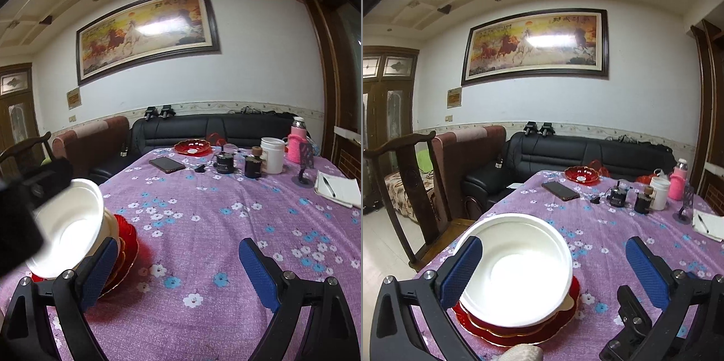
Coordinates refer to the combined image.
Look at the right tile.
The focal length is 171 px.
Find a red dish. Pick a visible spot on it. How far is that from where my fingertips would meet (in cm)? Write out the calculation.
Where the fingertips would meet: pixel (554, 231), depth ≈ 13.1 cm
Red dish: pixel (581, 174), depth ≈ 84.2 cm
Forward = object depth − fingertip depth = 84.2 − 13.1 = 71.1 cm
Right of the fingertips ≈ 13.7 cm
Down from the fingertips ≈ -9.8 cm
Distance = √(forward² + right² + down²) = √(71.1² + 13.7² + (-9.8)²) = 73.1 cm
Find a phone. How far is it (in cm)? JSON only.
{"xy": [560, 191], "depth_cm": 65.6}
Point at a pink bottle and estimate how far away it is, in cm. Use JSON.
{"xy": [678, 180], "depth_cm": 60.6}
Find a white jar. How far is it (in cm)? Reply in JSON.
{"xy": [660, 193], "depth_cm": 53.4}
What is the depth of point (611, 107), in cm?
163.2
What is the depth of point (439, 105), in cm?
203.1
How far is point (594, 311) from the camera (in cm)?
22.2
